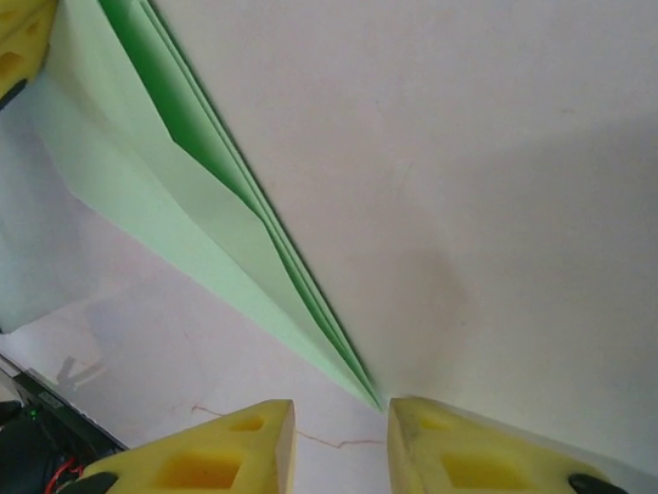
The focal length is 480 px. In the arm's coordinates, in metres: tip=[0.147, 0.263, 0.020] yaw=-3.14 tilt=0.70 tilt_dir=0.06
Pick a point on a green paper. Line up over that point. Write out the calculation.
Green paper: pixel (163, 173)
Where the gripper would land: (371, 397)
Offset right in the picture ≈ -0.067 m
Offset up in the picture ≈ 0.034 m
Picture right, in the arm's axes = (cos(yaw), sin(yaw)) = (cos(-3.14), sin(-3.14)) = (-1.000, -0.002)
Picture up, in the arm's axes = (-sin(yaw), cos(yaw)) = (0.002, -1.000)
Move = offset right · picture right + offset up · picture up = -0.067 · (-1.000, -0.002) + 0.034 · (0.002, -1.000) = (0.067, -0.034) m
New position = tip + move = (0.147, 0.263) + (0.067, -0.034) = (0.214, 0.229) m
Length of the move = √(0.067² + (-0.034)²) = 0.075 m
Lined up before the move (within 0.02 m)? 0.075 ≥ 0.02, so no
